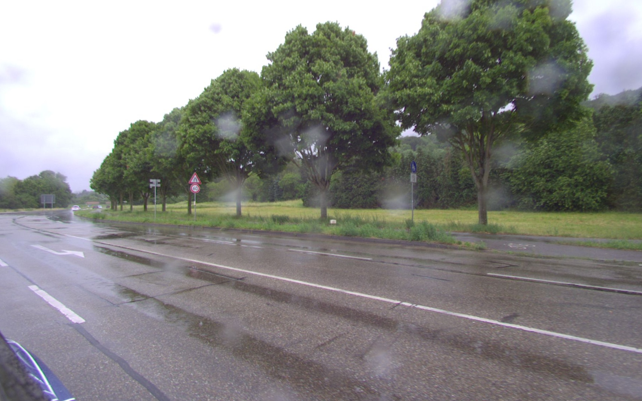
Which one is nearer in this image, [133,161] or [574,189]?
[574,189]

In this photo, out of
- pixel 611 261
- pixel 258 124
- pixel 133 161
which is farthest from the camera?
pixel 133 161

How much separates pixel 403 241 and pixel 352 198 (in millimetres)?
46041

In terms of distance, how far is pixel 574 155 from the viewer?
38.2 meters

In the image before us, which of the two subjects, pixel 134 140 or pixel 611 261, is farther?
pixel 134 140

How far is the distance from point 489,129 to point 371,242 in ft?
24.2

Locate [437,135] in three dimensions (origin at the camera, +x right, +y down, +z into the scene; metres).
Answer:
(5.81, -3.14, 17.57)

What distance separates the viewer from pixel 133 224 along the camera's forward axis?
27980mm

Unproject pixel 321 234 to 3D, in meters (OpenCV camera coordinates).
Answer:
(-0.01, 1.37, 14.83)

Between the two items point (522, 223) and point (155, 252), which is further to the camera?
point (522, 223)

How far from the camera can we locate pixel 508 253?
10.4 metres

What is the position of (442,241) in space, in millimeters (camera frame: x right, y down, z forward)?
(4011, 1313, 11697)

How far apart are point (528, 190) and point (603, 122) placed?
9.96 metres

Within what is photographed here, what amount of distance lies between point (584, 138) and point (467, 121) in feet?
99.1

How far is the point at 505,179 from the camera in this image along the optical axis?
135ft

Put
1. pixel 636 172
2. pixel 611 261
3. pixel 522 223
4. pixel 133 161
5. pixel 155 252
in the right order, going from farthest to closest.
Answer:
1. pixel 133 161
2. pixel 636 172
3. pixel 522 223
4. pixel 155 252
5. pixel 611 261

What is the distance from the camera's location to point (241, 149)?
25.1 metres

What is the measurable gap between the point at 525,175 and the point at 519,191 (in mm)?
2593

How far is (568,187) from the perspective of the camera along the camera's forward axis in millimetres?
35292

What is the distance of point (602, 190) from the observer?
35.1 m

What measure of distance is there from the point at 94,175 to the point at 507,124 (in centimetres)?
7709

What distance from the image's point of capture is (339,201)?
59.1 metres

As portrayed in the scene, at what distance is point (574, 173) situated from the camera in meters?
36.6
